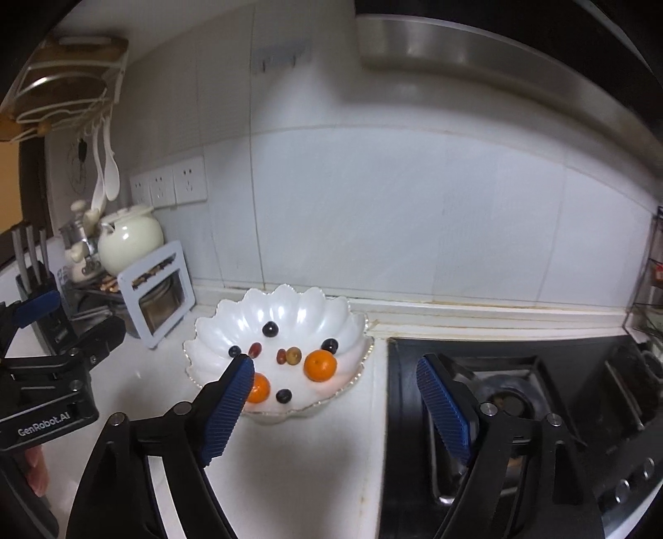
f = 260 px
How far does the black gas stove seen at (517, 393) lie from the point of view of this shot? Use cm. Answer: 26.0
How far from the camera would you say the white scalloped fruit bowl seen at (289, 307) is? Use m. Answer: 0.481
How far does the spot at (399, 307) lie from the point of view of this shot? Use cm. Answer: 47.9
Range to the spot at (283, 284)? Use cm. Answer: 49.0
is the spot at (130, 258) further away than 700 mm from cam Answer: No.
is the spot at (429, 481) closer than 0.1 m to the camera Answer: No.
